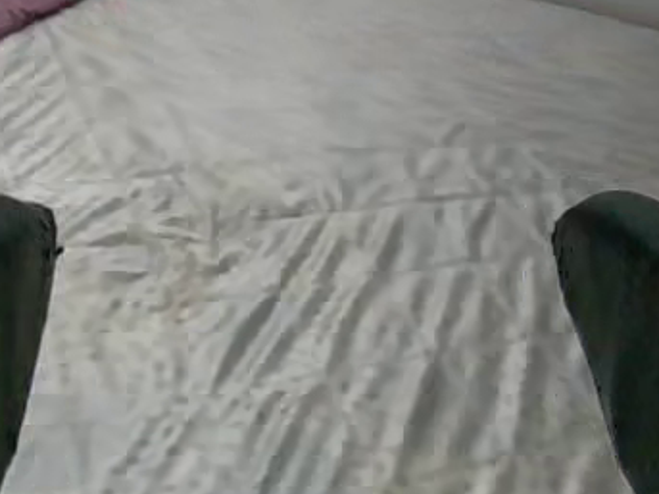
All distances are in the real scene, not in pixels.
### Next, the distance between the point at x=14, y=210 and the point at x=552, y=468.
21.1 inches

### Say the depth of the point at x=10, y=377.
3.4 inches

### What's the depth to the point at x=536, y=83?
41.1 inches

### distance from camera to the point at x=83, y=222?
26.6 inches

### Need depth of the point at x=552, y=468 from the camera.
22.3 inches

### Give me the range from the camera to the point at x=356, y=387.
23.2 inches

### As seen in the photo, which lies farther from the camera: the point at x=223, y=391 or the point at x=14, y=210?
the point at x=223, y=391

